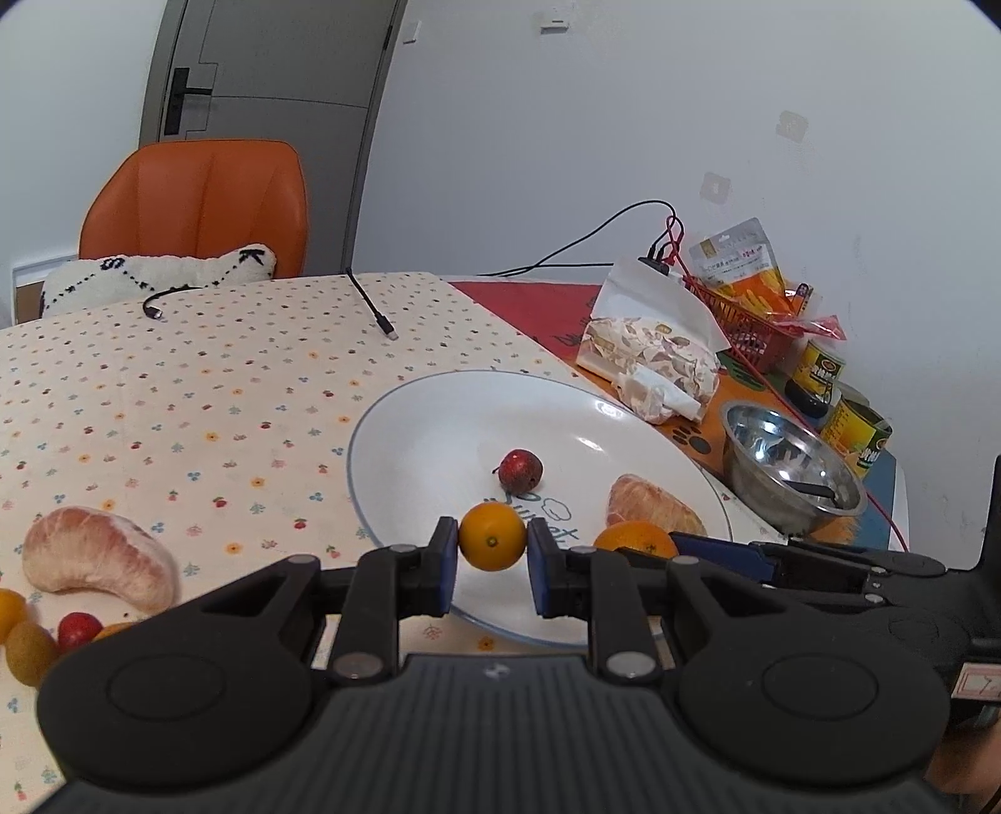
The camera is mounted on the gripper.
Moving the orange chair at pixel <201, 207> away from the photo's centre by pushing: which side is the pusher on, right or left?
right
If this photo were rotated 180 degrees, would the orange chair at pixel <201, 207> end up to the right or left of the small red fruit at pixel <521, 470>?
right
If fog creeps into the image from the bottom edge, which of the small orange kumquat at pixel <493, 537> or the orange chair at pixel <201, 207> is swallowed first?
the small orange kumquat
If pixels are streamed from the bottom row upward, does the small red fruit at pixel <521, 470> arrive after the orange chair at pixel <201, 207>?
no
